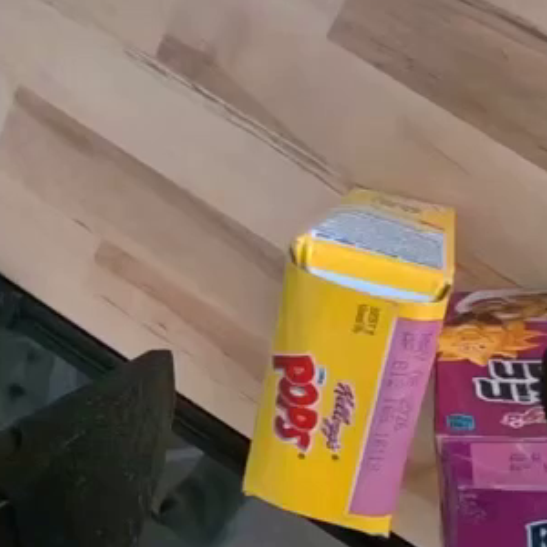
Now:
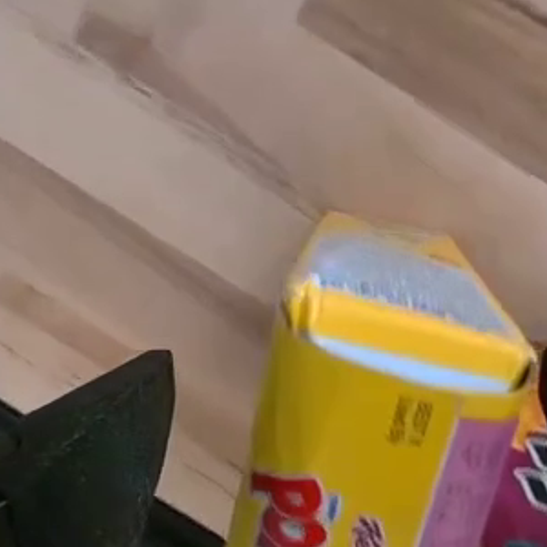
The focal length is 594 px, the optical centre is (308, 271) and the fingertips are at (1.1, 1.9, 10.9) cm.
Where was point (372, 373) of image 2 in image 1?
[343, 290]
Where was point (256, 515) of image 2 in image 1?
[275, 383]
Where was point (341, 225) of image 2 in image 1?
[359, 198]
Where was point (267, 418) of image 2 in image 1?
[281, 320]
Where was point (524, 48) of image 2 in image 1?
[515, 53]
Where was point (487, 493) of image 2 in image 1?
[421, 369]
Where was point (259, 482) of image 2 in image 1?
[277, 362]
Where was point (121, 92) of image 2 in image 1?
[191, 97]
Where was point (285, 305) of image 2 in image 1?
[292, 249]
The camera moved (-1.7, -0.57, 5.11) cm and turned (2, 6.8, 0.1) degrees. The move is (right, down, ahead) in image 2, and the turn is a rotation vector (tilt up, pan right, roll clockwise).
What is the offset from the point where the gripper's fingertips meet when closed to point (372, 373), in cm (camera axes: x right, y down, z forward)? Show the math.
In image 1: (343, 290)
Lens distortion: small
Corrected for the turn = (343, 290) rotated by (-2, -6.8, -0.1) degrees = (272, 311)
Disparity in x = 272 − 372 = -100 px
Pixels from centre = 272 − 308 = -36 px
Depth = (focal length × move right − pixels from centre × move ahead) / disparity = (594 × (-1.7) − (-36) × 5.11) / (-100) = (-1009.8 − (-183.96)) / (-100) = -825.84 / (-100) = 8.3 cm
Right of the camera = (x − centre x) × depth / focal length = (372 − 308) × 8.3 / 594 = 0.9 cm
Down from the camera = (y − centre y) × depth / focal length = (373 − 271) × 8.3 / 594 = 1.4 cm
Offset = (right, down, depth) − fingertips = (0.9, 1.4, 8.3) − (1.1, 1.9, 10.9) = (-0.2, -0.5, -2.6) cm
Would the fingertips close on that exact spot? maybe
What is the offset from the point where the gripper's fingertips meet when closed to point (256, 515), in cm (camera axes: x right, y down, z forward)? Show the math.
In image 1: (275, 383)
Lens distortion: small
Corrected for the turn = (275, 383) rotated by (-2, -6.8, -0.1) degrees = (203, 406)
Disparity in y = 406 − 515 = -109 px
Pixels from centre = 406 − 271 = 135 px
Depth = (focal length × move down − pixels from centre × move ahead) / disparity = (594 × (-0.57) − 135 × 5.11) / (-109) = (-338.58 − 689.85) / (-109) = -1028.43 / (-109) = 9.4 cm
Right of the camera = (x − centre x) × depth / focal length = (256 − 308) × 9.4 / 594 = -0.8 cm
Down from the camera = (y − centre y) × depth / focal length = (515 − 271) × 9.4 / 594 = 3.9 cm
Offset = (right, down, depth) − fingertips = (-0.8, 3.9, 9.4) − (1.1, 1.9, 10.9) = (-1.9, 2.0, -1.5) cm
Would the fingertips close on that exact spot? maybe
